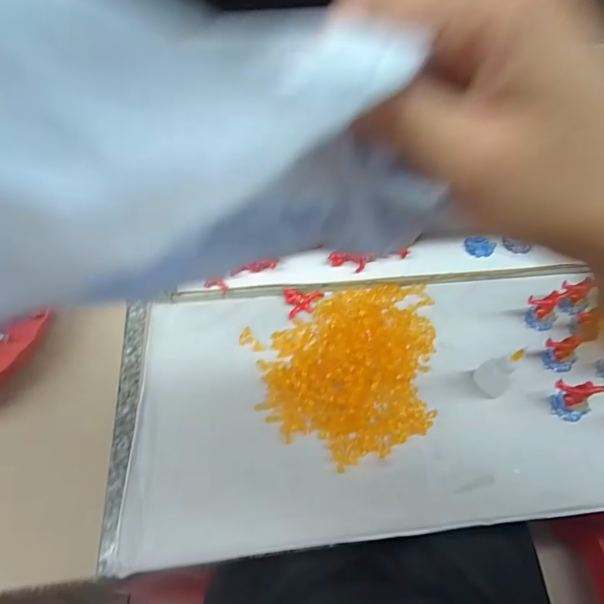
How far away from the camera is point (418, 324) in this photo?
0.485 metres

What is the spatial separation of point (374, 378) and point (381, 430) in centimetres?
5.5

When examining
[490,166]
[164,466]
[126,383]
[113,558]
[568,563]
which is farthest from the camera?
[568,563]

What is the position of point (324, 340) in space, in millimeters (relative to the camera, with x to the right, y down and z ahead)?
(26, 44, 466)

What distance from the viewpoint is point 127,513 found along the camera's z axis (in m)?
0.378

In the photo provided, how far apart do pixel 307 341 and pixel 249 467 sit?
0.148 m

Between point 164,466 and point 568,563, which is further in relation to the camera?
point 568,563

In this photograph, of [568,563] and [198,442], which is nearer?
[198,442]

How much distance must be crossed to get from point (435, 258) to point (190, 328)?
306mm

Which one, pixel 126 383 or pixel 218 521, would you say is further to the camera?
pixel 126 383

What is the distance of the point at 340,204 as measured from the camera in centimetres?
13.5

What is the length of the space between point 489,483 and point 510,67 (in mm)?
397

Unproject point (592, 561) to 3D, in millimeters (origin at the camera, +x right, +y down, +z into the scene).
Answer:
(608, 543, 857)

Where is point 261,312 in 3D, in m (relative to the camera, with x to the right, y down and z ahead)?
(-0.049, 0.012, 0.493)

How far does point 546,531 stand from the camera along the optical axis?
3.123ft

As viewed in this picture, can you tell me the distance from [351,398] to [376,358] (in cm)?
5.6

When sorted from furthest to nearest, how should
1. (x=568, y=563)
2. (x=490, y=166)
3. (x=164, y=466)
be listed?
(x=568, y=563) → (x=164, y=466) → (x=490, y=166)

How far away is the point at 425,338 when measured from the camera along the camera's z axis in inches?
18.58

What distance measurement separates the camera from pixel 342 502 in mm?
389

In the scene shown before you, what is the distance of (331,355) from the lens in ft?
1.462

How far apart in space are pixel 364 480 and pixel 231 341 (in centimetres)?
20.6

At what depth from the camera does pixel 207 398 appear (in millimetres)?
438

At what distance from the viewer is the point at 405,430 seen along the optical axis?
416mm
